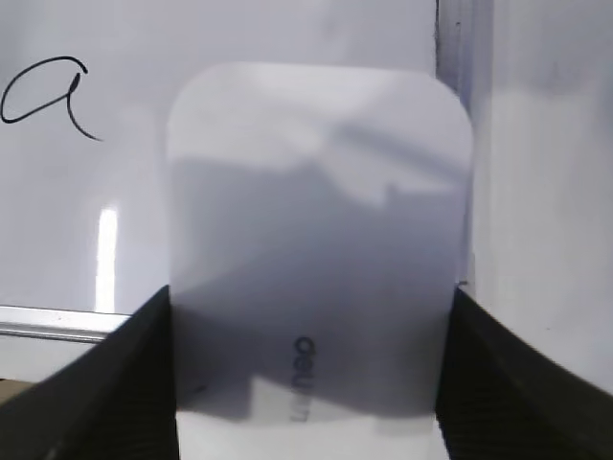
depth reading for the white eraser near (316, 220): 0.099 m
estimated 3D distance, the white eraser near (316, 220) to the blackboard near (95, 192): 0.235 m
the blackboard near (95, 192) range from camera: 0.292 m
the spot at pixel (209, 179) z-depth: 0.098 m
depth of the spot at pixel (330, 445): 0.112 m
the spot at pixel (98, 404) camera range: 0.071 m
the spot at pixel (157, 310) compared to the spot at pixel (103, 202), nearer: the spot at pixel (157, 310)
